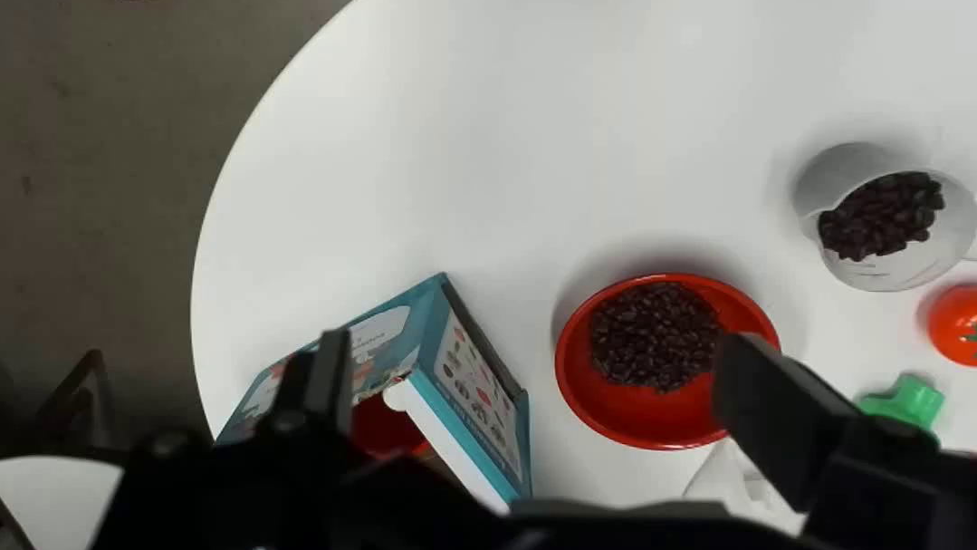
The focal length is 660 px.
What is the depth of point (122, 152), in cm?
147.7
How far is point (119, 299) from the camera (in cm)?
168.8
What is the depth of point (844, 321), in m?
0.529
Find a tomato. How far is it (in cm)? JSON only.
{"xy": [959, 325], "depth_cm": 47.4}
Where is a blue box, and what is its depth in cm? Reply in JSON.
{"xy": [477, 387], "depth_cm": 51.8}
